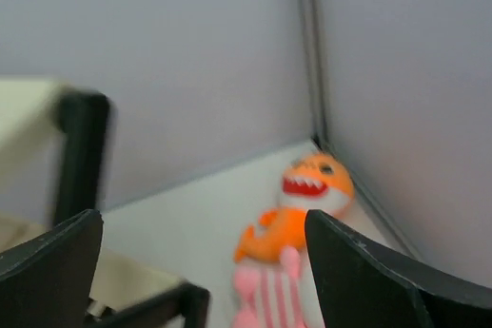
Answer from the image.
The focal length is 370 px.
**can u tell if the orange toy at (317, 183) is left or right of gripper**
right

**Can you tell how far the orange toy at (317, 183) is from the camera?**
56.2 cm

